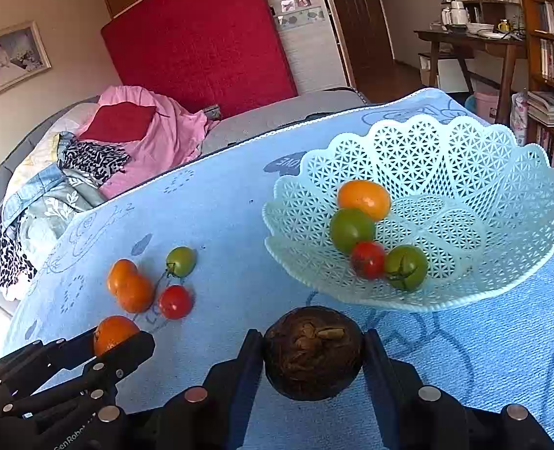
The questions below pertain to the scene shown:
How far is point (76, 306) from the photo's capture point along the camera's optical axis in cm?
31.1

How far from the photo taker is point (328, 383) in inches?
3.76

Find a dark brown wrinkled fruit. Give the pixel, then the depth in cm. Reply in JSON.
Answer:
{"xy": [312, 352], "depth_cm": 9.8}

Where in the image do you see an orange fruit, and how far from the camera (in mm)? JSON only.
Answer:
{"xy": [363, 198], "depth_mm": 227}

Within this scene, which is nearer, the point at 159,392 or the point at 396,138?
the point at 159,392

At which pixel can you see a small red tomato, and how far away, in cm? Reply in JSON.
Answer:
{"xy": [368, 259], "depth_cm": 18.5}

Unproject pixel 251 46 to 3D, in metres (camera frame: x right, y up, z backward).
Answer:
(-0.288, 1.754, -2.549)

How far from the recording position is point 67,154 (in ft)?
3.873

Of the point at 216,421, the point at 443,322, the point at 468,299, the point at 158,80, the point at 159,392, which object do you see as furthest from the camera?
the point at 158,80

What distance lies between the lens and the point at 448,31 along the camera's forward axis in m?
1.491

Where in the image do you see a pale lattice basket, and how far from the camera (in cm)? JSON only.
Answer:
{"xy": [499, 178], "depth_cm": 19.2}

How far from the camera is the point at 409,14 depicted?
2.954 metres

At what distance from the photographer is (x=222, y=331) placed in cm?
21.4

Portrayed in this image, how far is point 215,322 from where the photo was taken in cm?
22.4

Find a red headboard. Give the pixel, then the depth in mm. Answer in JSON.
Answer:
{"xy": [201, 42], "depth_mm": 2538}

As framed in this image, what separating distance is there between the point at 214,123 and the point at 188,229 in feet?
6.757

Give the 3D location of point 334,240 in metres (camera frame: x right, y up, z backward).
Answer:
(0.042, -0.011, -0.217)

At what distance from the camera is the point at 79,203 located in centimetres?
94.7

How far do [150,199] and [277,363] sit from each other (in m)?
0.435

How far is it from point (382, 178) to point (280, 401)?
0.212 m

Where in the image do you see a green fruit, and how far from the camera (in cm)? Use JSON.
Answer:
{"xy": [351, 229], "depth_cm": 20.8}

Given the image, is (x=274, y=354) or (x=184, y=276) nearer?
(x=274, y=354)

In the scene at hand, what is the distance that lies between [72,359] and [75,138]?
172.0 centimetres
